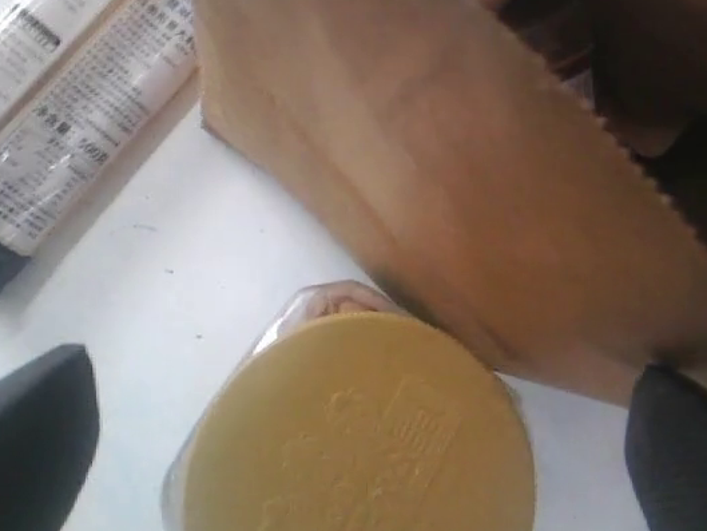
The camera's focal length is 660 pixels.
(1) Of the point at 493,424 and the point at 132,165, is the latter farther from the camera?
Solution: yes
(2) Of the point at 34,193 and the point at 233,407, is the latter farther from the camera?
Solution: no
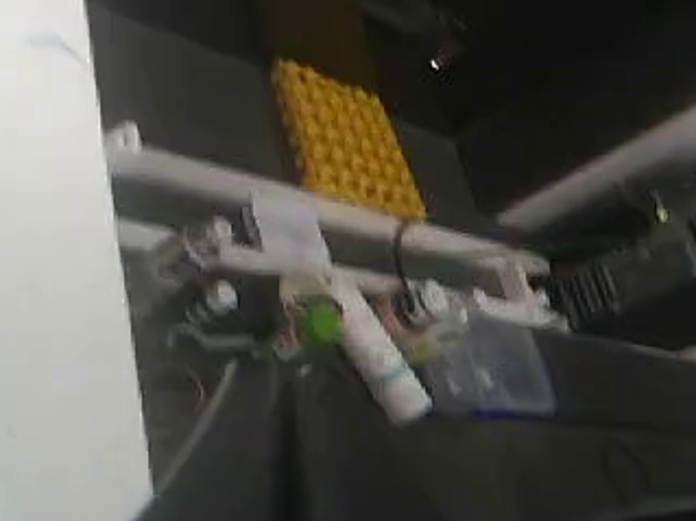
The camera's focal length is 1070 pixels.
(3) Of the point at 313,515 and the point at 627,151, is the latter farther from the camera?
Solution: yes
